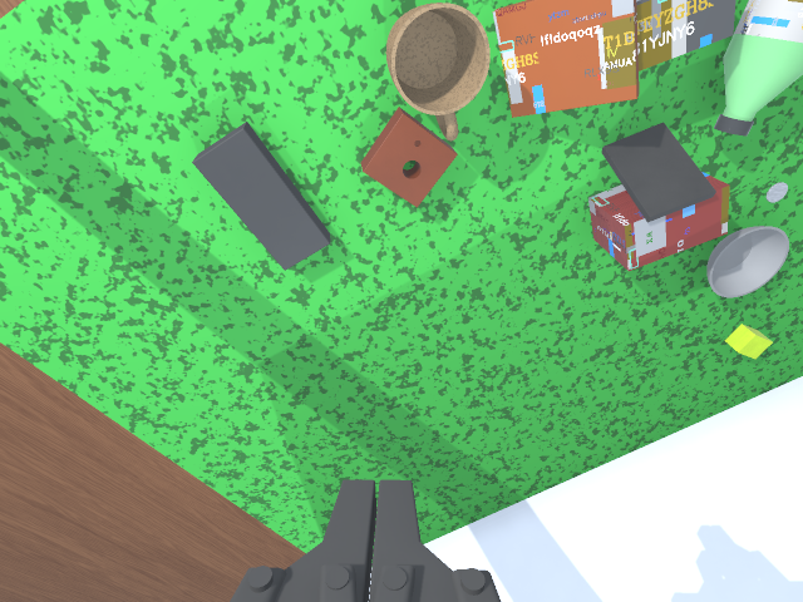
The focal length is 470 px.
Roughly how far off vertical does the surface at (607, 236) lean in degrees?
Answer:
0°
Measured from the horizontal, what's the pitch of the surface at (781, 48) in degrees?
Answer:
32°
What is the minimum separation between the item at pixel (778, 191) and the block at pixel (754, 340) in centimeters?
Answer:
18.7cm
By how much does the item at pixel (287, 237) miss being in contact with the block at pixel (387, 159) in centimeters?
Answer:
6.7cm
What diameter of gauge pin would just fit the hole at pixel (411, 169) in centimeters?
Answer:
1.8cm
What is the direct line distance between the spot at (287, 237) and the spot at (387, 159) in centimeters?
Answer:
12.4cm
